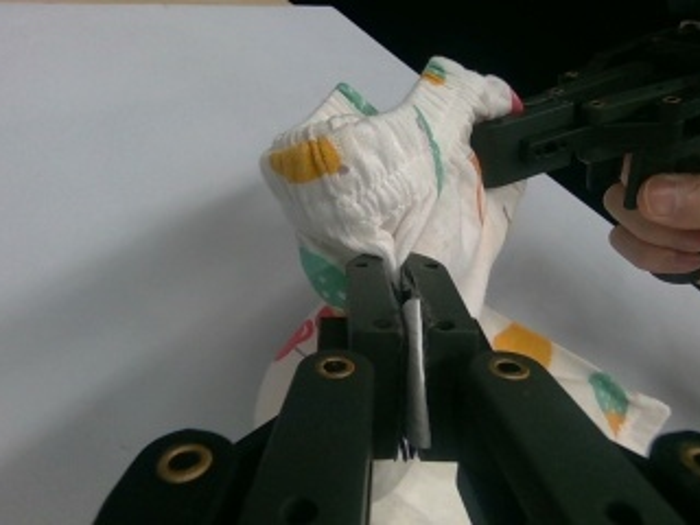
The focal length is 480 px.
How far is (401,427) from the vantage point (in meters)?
0.080

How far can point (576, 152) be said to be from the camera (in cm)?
16.6

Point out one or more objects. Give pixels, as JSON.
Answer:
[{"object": "cloth", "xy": [379, 187]}]

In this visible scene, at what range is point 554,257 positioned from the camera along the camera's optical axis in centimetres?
31.6

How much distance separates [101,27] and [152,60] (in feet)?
0.112

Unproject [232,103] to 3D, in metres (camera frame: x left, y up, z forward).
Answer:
(0.067, 0.090, 0.268)

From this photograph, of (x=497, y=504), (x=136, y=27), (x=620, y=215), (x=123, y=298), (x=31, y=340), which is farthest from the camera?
(x=136, y=27)

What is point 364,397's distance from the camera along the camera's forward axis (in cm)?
6.5

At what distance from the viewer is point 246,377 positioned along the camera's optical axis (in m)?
0.159

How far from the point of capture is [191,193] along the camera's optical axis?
206mm

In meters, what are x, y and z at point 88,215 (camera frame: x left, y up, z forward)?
(0.097, 0.017, 0.174)

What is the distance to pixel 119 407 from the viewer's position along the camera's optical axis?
0.446ft

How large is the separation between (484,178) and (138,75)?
7.57 inches

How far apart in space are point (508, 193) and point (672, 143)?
54mm

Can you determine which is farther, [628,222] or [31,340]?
[628,222]

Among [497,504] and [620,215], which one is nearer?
[497,504]

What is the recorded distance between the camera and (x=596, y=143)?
0.163 metres

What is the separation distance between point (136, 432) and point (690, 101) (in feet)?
0.648
